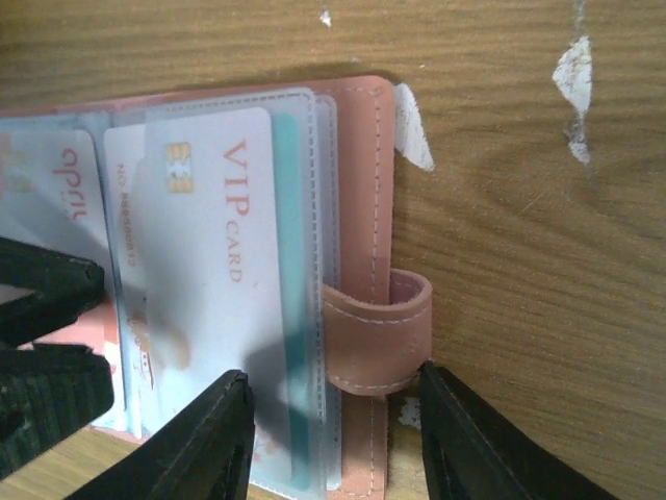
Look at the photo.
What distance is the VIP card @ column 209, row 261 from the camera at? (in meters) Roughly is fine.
0.10 m
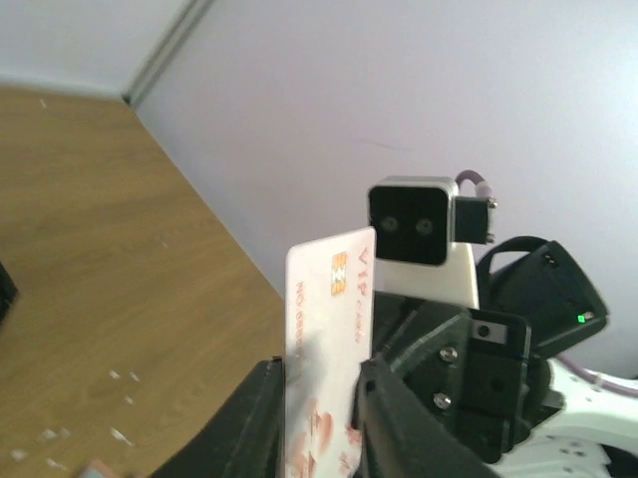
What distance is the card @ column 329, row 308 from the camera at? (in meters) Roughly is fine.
0.10 m
